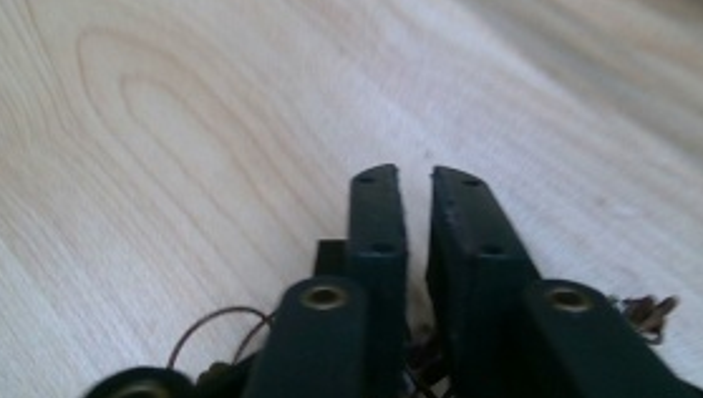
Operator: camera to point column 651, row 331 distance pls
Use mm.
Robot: 111mm
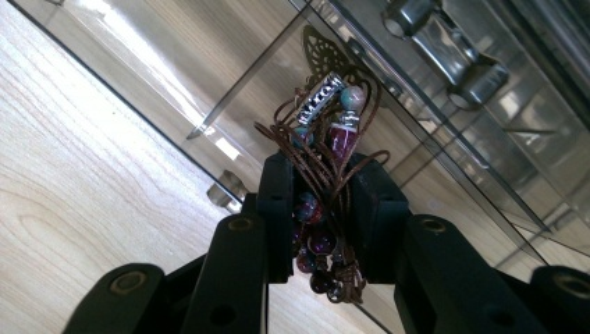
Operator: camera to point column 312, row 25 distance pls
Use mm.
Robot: 156mm
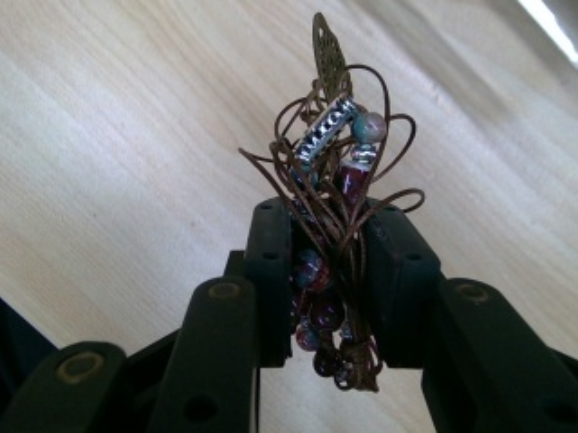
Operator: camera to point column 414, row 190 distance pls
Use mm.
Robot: 181mm
